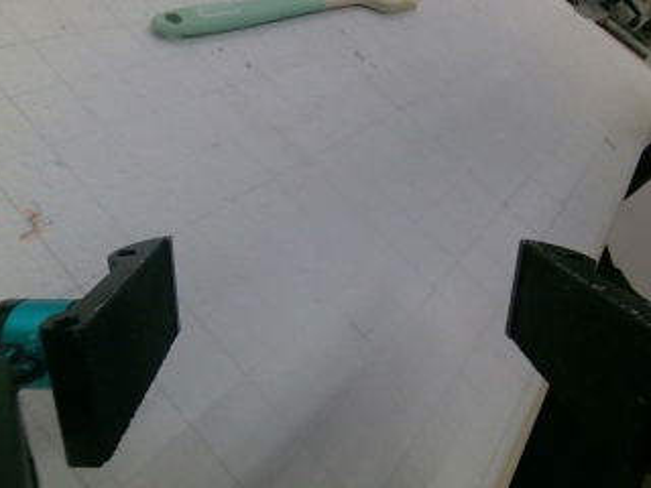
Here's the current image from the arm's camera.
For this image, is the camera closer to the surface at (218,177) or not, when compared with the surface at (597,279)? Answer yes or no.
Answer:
No
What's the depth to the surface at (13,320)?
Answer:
65mm
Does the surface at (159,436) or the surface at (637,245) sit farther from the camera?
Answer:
The surface at (637,245)
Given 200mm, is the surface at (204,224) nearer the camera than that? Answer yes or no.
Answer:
Yes
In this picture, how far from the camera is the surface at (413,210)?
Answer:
191mm
